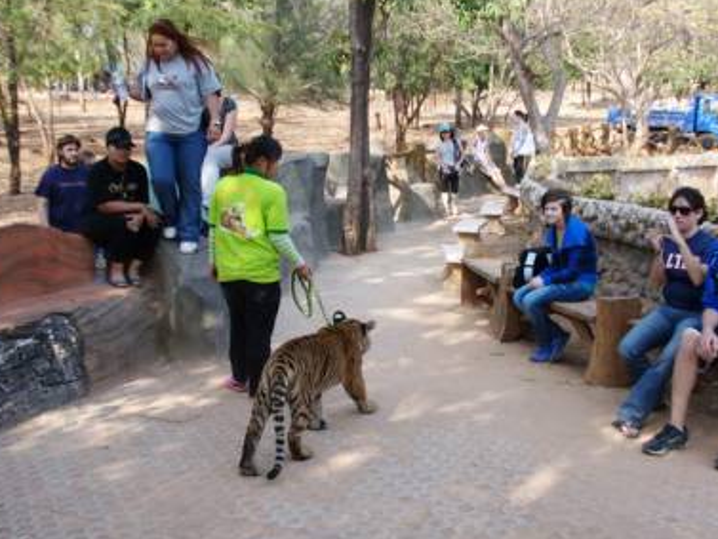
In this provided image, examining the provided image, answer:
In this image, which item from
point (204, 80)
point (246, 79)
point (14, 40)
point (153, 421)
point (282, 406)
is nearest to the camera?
point (282, 406)

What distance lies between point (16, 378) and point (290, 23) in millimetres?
19913

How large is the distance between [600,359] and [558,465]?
1.52 meters

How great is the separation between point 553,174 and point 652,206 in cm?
416

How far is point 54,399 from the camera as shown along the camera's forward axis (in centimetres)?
540

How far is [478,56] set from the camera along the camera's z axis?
21986 millimetres

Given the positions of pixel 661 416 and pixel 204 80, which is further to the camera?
pixel 204 80

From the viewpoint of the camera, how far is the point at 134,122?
31317 millimetres

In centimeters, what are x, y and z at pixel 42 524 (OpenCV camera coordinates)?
(-143, 115, 388)

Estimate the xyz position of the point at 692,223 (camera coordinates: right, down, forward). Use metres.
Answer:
(2.00, -0.27, 5.15)

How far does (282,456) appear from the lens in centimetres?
435

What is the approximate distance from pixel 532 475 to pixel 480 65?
21.7 m

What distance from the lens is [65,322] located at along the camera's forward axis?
5515mm

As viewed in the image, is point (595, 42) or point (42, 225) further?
point (595, 42)

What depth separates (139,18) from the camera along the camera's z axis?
13.4m

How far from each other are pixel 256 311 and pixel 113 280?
1.56 metres

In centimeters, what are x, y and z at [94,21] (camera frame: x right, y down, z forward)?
(-437, -409, 1442)

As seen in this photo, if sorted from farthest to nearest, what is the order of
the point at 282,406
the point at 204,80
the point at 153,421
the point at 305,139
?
the point at 305,139 > the point at 204,80 > the point at 153,421 > the point at 282,406

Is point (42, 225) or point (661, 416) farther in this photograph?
point (42, 225)

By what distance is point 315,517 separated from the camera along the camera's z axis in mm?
3954

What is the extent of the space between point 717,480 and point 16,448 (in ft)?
12.3

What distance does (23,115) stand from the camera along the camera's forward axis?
3211 centimetres

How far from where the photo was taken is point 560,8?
49.7 ft
